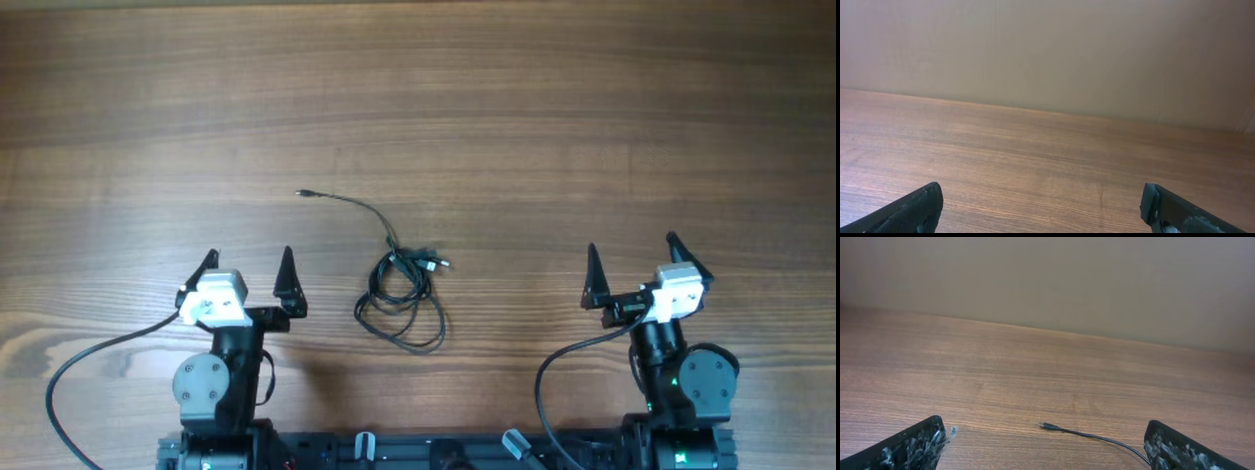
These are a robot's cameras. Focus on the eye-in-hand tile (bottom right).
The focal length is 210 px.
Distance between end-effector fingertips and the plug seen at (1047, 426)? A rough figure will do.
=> 9 in.
